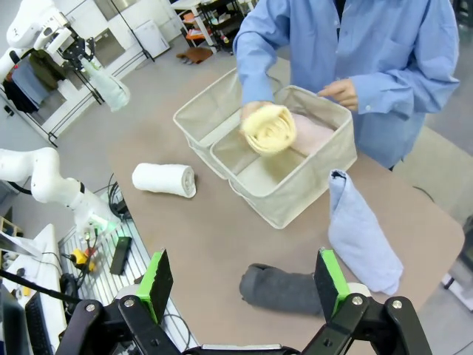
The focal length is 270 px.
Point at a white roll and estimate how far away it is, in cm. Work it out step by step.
Pixel: (155, 177)
Edges: (162, 192), (167, 164)
Span in pixels = √((167 - 162)² + (192 - 164)²) = 28 px
True span ≈ 8.3 cm
Distance = focal length · true span / span in pixels = 270 · 8.3 / 28 = 80.0 cm
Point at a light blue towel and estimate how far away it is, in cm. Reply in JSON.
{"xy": [358, 240], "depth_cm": 42.9}
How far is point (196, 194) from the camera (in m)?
0.758
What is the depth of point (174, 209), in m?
0.756
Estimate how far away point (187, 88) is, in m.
1.111
